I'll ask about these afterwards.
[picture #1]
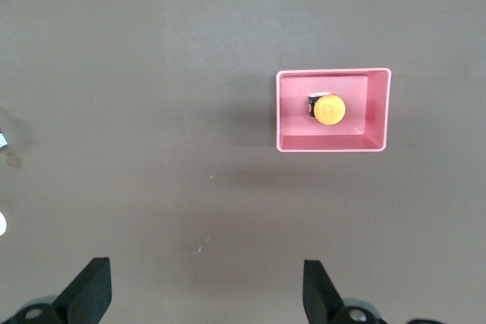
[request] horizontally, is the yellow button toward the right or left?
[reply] right
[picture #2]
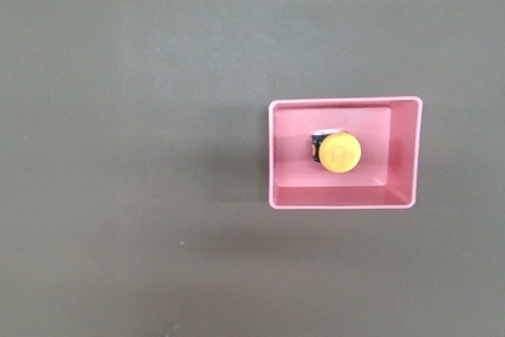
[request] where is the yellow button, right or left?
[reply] right
